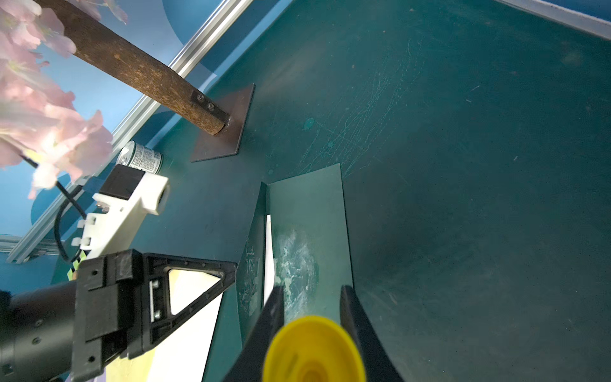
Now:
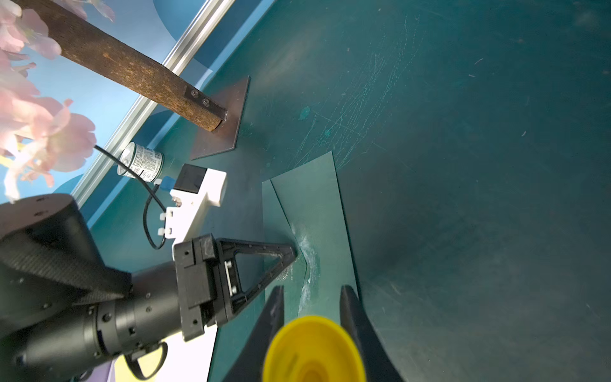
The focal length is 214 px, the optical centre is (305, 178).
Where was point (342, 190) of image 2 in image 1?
[343, 201]
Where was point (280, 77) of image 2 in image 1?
[286, 88]
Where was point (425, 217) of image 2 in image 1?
[422, 231]
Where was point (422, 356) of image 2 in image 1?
[416, 365]
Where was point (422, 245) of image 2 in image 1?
[419, 258]
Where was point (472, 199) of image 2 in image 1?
[466, 216]
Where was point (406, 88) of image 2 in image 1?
[408, 108]
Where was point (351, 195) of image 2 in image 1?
[352, 206]
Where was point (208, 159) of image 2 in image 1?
[209, 162]
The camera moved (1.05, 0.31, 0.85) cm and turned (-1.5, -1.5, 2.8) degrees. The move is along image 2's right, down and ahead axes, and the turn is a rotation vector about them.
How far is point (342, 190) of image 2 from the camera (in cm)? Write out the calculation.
Same point in image 1: (343, 201)
Lens distortion: small
Without the rotation = (343, 201) rotated by (1.5, 1.5, -2.8) degrees = (350, 193)
Shift in x = 350 - 342 = 8 px, too small to triangulate
Estimated depth ≈ 23.6 cm
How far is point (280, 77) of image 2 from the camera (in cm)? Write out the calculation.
Same point in image 1: (286, 88)
Lens distortion: small, but non-square pixels can throw off triangulation
Estimated depth ≈ 36.1 cm
